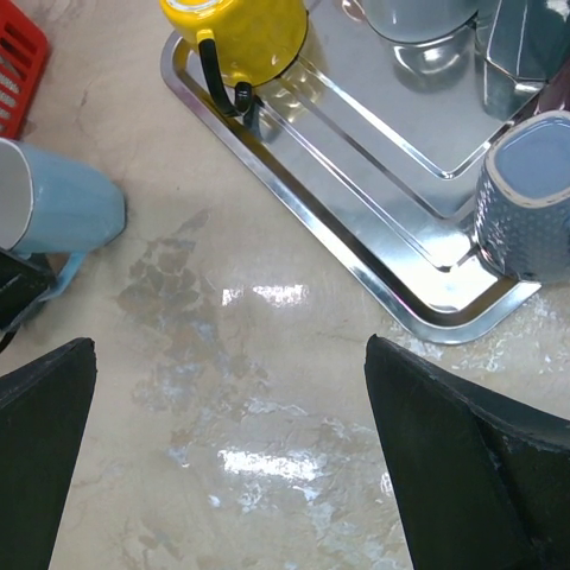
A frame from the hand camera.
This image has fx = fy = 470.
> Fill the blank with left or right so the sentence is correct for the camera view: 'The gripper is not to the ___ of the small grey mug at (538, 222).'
right
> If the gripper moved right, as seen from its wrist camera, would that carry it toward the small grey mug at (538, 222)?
yes
